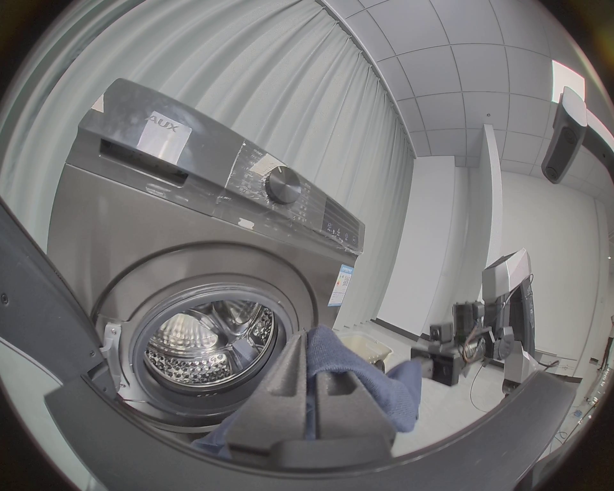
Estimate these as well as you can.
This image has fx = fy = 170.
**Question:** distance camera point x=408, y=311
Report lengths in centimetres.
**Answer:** Around 198.9 centimeters

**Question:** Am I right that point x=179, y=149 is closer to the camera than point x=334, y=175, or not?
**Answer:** Yes

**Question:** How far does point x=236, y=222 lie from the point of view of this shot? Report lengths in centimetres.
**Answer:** Around 21.9 centimeters

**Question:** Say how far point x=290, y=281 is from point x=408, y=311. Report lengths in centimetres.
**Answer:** Around 237.1 centimeters

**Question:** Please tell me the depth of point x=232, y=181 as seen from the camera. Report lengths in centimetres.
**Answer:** Around 19.7 centimeters

